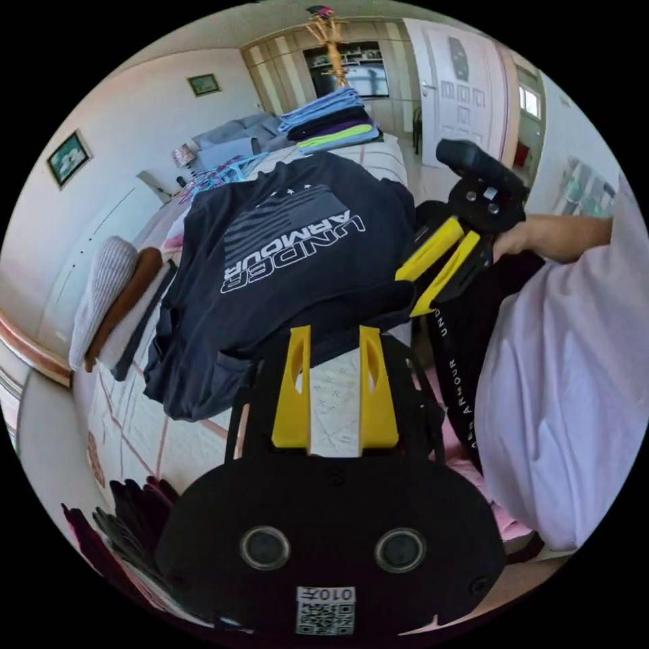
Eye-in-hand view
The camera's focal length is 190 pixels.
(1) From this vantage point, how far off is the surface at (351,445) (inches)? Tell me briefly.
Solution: Roughly 8.6in.
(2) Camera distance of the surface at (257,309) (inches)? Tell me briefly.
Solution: Its depth is about 12.1in.
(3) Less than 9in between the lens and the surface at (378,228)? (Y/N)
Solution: N
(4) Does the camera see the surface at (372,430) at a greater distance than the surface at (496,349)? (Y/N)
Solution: N
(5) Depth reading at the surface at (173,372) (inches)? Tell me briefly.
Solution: Estimated at 11.6in.
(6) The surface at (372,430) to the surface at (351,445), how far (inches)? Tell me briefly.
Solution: About 7.5in, straight-line.
